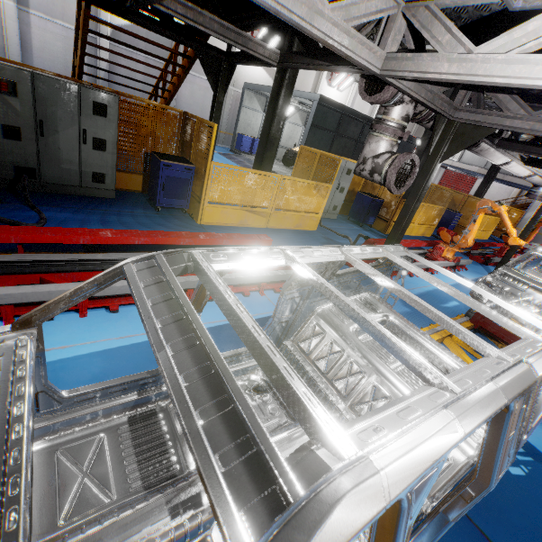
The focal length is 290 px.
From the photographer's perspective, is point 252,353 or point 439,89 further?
point 439,89

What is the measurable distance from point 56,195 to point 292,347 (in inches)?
244

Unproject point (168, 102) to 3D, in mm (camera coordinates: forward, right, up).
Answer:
(8143, -2887, 4765)

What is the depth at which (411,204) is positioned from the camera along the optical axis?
5.01 m

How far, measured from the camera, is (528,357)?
1.61 m

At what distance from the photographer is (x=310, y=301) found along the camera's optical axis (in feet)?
9.59

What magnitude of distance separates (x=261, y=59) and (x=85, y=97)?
3.70 meters

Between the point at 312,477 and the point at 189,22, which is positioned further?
the point at 189,22

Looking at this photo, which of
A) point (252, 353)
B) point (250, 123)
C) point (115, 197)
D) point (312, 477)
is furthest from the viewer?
point (250, 123)

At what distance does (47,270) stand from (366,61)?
174 inches

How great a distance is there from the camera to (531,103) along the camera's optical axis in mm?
5224

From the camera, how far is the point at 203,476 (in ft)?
2.37

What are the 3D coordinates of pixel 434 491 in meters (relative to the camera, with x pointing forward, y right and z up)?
(1.98, 1.13, -1.52)

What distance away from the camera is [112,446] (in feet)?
6.59

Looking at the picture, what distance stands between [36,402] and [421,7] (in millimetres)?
4741

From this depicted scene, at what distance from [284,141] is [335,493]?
25177 mm

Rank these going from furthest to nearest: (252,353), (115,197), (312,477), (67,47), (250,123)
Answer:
1. (250,123)
2. (67,47)
3. (115,197)
4. (252,353)
5. (312,477)

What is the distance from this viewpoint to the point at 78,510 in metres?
1.67

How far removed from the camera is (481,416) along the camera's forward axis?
1.11 metres

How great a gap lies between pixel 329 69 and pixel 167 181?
4.36m

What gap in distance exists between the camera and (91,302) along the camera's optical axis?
3.52 m

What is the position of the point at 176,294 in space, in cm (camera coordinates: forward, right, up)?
(124, -41, -10)

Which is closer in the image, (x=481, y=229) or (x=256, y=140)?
(x=481, y=229)
